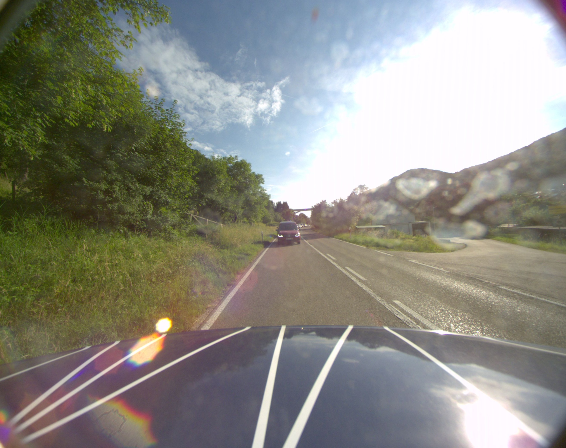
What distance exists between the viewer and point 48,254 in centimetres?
472

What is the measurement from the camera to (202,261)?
806 centimetres

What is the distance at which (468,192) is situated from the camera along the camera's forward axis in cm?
3839

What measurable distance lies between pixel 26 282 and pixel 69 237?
194 centimetres

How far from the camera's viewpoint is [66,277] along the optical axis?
13.3ft

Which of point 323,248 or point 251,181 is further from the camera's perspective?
point 251,181

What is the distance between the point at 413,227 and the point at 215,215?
31.2 m

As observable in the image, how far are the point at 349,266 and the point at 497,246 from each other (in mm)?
17959

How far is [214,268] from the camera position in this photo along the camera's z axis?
22.7 ft

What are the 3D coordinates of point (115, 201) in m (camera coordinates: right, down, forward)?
(-5.57, -0.81, 6.57)

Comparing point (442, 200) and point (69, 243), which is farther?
point (442, 200)

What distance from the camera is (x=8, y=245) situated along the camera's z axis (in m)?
4.16

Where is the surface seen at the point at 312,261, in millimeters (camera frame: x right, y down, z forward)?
(1244, 1531, 8649)

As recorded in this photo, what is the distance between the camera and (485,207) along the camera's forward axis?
36726mm

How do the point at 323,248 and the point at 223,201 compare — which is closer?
the point at 323,248

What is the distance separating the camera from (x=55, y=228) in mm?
5320

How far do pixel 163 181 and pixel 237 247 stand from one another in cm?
547

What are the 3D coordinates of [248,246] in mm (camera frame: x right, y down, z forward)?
(-2256, 1305, 12668)

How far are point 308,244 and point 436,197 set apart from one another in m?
41.9

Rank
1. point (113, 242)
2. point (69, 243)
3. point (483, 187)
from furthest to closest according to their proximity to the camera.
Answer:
point (483, 187) > point (113, 242) > point (69, 243)

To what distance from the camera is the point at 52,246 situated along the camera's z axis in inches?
191

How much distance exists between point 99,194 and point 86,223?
2057 millimetres

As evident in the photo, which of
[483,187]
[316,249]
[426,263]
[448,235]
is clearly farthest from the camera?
[483,187]
